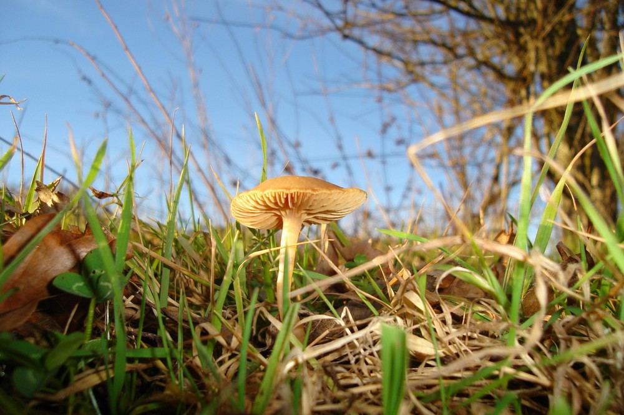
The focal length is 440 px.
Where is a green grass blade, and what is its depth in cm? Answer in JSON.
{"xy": [172, 231], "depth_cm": 12.3}
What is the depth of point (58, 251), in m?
0.101
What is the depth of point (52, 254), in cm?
10.0
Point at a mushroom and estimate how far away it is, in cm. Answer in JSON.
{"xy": [292, 213], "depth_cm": 14.6}
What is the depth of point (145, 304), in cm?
11.2
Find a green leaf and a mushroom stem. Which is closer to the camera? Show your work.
Green leaf: at (73, 284), depth ≈ 9.7 cm
Mushroom stem: at (289, 256), depth ≈ 12.7 cm
Compare the depths: 9.7 < 12.7
Answer: green leaf
